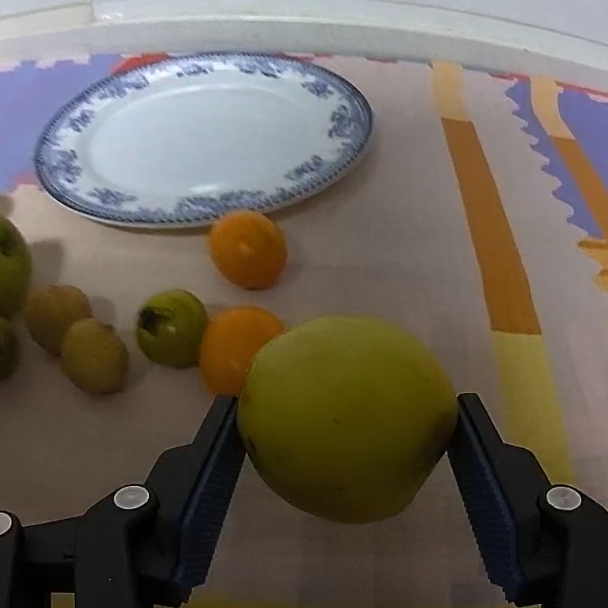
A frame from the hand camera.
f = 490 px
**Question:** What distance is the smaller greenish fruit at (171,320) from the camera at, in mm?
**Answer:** approximately 160 millimetres

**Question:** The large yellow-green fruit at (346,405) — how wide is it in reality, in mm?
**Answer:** approximately 44 millimetres

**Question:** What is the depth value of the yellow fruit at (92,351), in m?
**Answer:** approximately 0.150 metres

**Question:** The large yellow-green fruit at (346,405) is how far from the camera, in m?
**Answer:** approximately 0.089 metres

